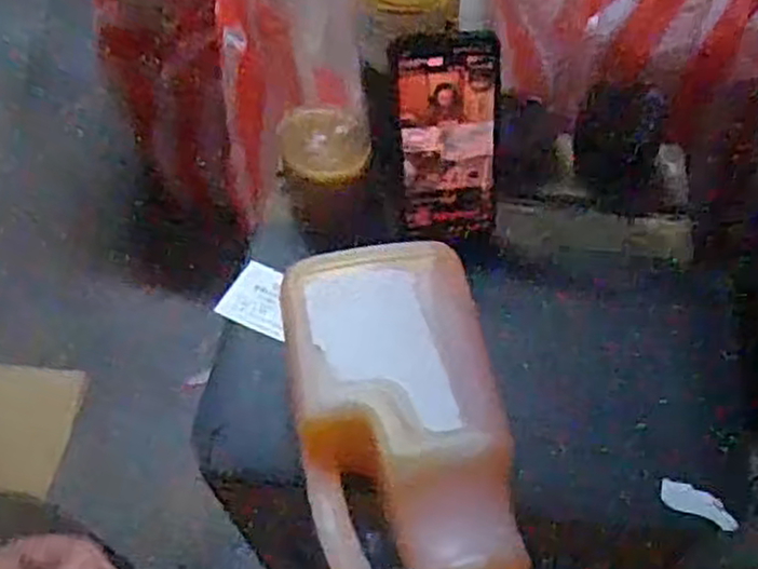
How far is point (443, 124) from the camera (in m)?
0.616
